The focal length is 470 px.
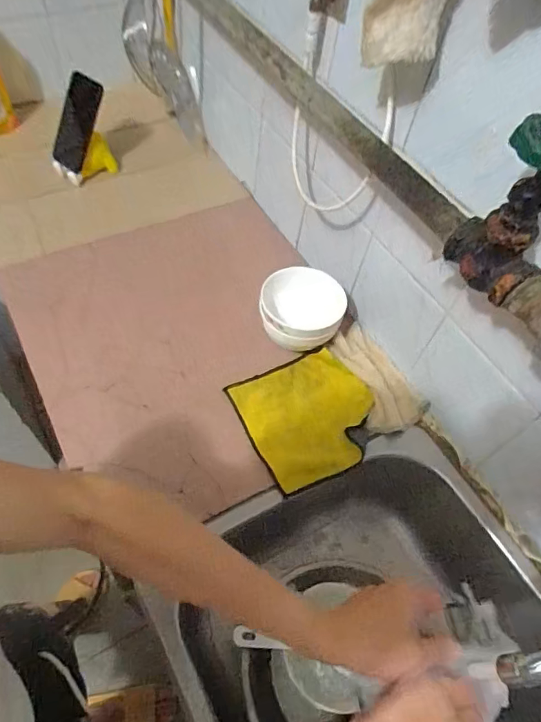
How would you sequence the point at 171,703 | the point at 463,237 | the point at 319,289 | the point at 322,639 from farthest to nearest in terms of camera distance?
the point at 171,703 → the point at 319,289 → the point at 463,237 → the point at 322,639

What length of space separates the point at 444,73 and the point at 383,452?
414mm

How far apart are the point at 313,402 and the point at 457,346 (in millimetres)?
192

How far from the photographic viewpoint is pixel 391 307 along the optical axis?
2.120 feet

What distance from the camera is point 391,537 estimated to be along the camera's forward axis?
68.3 centimetres

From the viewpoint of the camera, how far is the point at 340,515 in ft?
2.261

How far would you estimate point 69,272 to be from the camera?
2.430 feet

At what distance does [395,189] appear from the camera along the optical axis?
457mm

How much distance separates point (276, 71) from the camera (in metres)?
0.573

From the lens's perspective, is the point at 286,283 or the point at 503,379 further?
the point at 286,283

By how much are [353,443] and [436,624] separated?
0.828 feet

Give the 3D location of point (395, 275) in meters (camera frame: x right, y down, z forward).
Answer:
(0.160, -0.107, 0.617)

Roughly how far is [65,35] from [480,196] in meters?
0.924

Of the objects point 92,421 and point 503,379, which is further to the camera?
point 92,421

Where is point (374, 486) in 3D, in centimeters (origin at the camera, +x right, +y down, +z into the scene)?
(15.7, 19.0, 69.7)

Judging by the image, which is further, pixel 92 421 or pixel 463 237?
pixel 92 421

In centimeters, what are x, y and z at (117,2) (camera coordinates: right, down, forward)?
(-28.4, -65.6, 89.7)

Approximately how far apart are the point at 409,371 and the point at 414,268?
0.484 ft

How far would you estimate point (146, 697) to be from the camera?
39.07 inches

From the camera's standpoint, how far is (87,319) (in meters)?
0.685

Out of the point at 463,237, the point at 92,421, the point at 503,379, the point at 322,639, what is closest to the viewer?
the point at 322,639

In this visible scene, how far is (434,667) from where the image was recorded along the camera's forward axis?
0.346m

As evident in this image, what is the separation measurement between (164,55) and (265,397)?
27.58 inches
